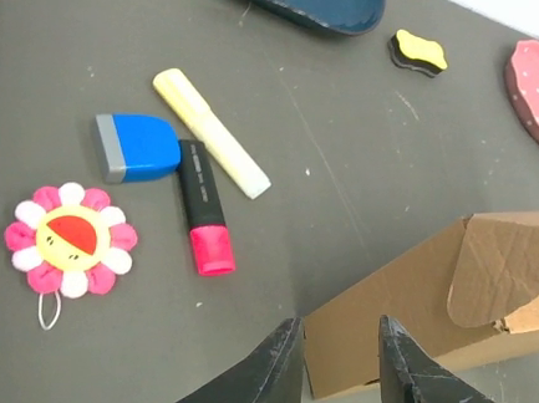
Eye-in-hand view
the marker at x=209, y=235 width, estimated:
3 centimetres
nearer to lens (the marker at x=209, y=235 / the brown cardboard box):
the brown cardboard box
